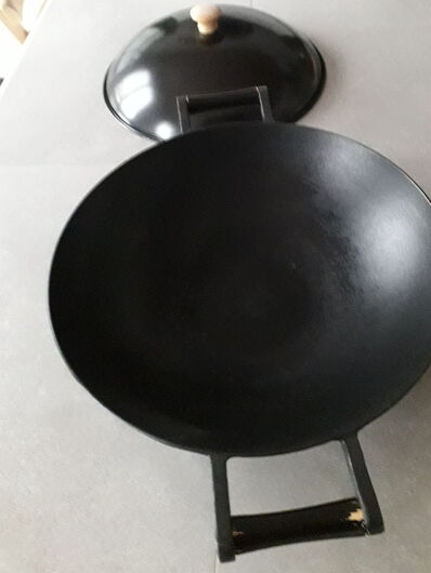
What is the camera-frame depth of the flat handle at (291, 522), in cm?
36.3
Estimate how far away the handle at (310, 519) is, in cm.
36.3
